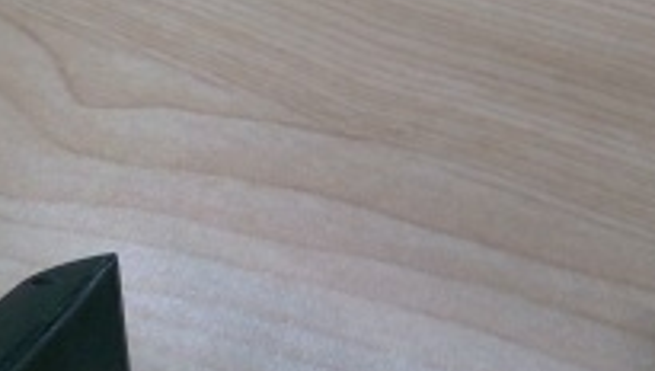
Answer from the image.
The surface at (365,315) lies at roughly 0.11 metres from the camera.
The estimated depth of the surface at (595,369) from the camera is 0.10 metres.
The z-distance from the camera to the surface at (637,337) is 0.10 metres.
Of the surface at (151,302) and the surface at (238,94), the shallower in depth is the surface at (151,302).
From the viewpoint of this photo, the surface at (477,43) is 0.14 metres away.
The surface at (407,321) appears at a camera distance of 0.11 metres.
